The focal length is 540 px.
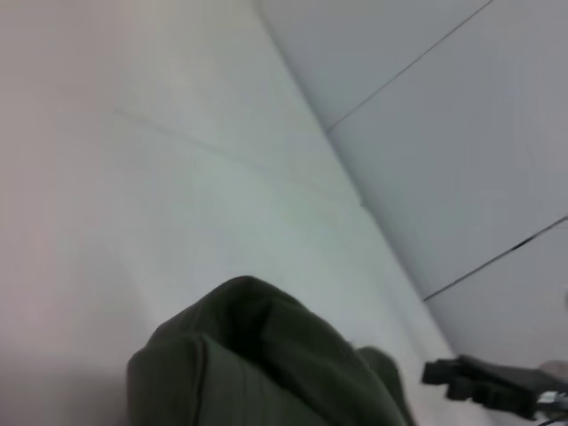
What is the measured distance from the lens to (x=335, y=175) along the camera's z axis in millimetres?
985

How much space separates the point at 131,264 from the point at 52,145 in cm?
10.5

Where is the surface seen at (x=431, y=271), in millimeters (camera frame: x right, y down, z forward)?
(281, 101, 995)

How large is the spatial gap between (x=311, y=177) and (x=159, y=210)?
429 millimetres

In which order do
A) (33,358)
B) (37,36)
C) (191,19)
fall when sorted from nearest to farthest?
1. (33,358)
2. (37,36)
3. (191,19)

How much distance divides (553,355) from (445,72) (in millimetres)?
529

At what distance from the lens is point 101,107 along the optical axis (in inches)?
18.94

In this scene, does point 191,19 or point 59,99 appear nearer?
point 59,99

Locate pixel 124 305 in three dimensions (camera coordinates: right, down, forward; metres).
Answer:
(-0.102, 0.060, 0.362)

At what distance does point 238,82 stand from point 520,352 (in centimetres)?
64.0

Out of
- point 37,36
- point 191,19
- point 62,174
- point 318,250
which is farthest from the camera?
point 191,19

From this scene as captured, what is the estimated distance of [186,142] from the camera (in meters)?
0.575

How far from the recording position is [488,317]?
0.940 metres

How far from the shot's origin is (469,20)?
100.0 cm

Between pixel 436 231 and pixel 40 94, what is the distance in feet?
2.477

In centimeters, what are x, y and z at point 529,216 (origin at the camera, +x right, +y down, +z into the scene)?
(42.4, 0.0, 92.4)

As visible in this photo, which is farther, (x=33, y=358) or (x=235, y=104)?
(x=235, y=104)

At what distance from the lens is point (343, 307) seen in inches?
25.85

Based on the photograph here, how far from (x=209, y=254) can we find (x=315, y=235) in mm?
267

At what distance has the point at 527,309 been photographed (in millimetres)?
912

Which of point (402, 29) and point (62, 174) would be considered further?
point (402, 29)

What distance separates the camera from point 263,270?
0.545m

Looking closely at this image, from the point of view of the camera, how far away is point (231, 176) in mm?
614
